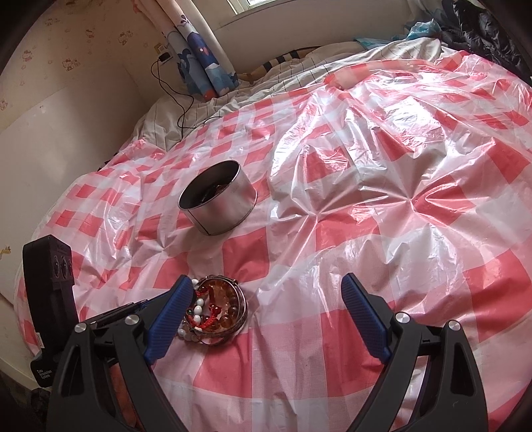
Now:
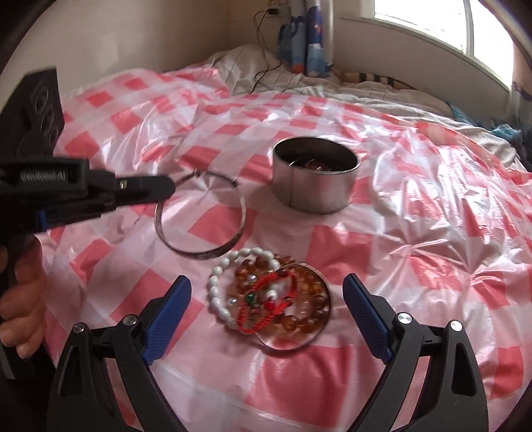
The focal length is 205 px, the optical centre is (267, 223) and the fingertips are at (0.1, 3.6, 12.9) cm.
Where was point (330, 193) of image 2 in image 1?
[229, 208]
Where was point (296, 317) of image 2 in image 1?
[218, 318]
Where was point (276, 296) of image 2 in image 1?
[200, 308]
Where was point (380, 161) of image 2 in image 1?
[280, 145]
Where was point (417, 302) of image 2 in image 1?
[311, 270]
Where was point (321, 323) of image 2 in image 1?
[236, 317]
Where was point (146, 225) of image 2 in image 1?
[130, 295]
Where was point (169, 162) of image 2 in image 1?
[133, 242]
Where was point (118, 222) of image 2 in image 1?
[116, 302]
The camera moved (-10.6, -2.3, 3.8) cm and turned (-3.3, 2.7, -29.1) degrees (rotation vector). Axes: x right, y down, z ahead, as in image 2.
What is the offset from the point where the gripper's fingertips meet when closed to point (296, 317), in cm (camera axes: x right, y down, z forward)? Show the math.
Match in image 1: (218, 318)
Lens distortion: too large to triangulate
Depth by eye ≈ 12.9 cm
Right of the camera ≈ 2.0 cm
Down from the camera ≈ 6.5 cm
Offset = (right, down, depth) − fingertips = (2.0, 6.5, 12.9) − (0.1, 3.6, 12.9) = (1.9, 2.9, 0.0) cm
Between the fingers? no
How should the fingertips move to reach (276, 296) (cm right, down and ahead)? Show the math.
Match in image 1: (200, 308)
Lens distortion: too large to triangulate
Depth by eye ≈ 13.7 cm
Right of the camera ≈ 0.7 cm
Down from the camera ≈ 5.1 cm
Offset = (right, down, depth) − fingertips = (0.7, 5.1, 13.7) − (0.1, 3.6, 12.9) = (0.6, 1.5, 0.8) cm
Between the fingers? maybe
